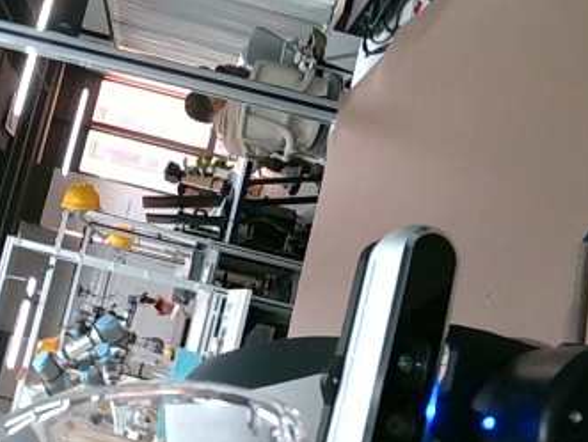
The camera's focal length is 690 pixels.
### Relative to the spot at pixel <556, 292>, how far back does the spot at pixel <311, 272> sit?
The range offset of the spot at pixel <311, 272> beyond the spot at pixel <556, 292> is 78.4cm.

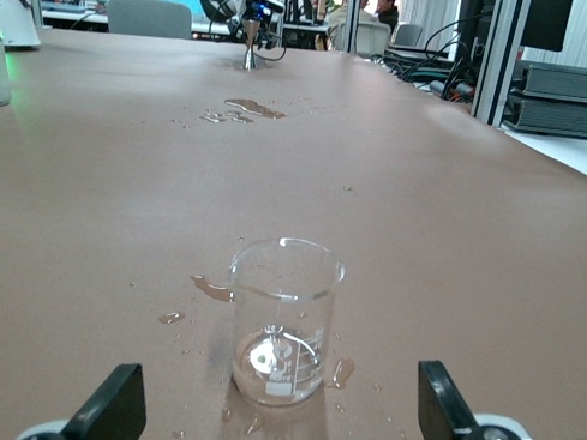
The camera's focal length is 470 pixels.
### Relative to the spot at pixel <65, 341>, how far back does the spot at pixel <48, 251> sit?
The range offset of the spot at pixel <48, 251> beyond the spot at pixel <65, 341> is 7.4cm.

